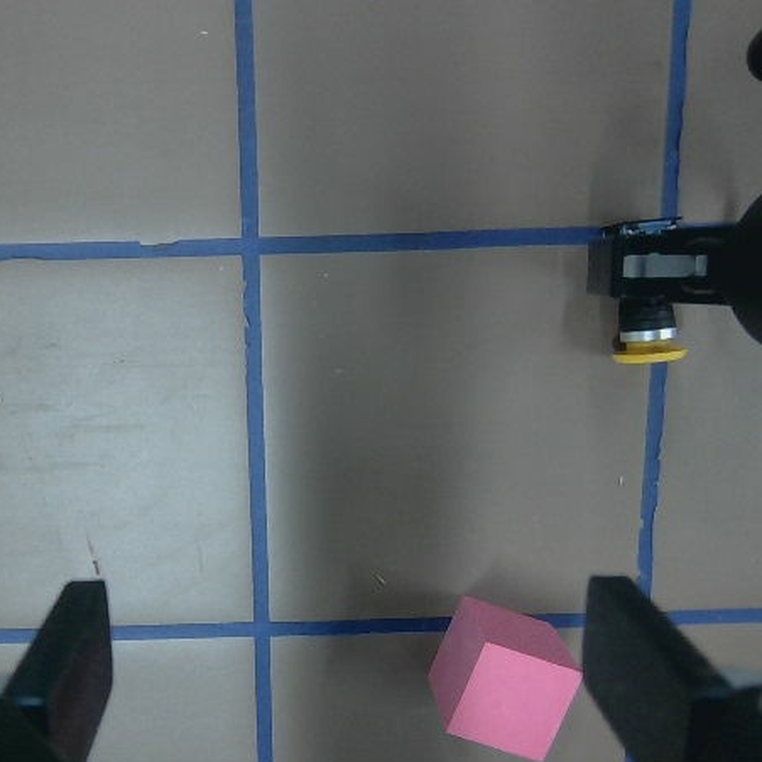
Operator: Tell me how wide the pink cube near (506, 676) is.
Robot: Approximately 3in.
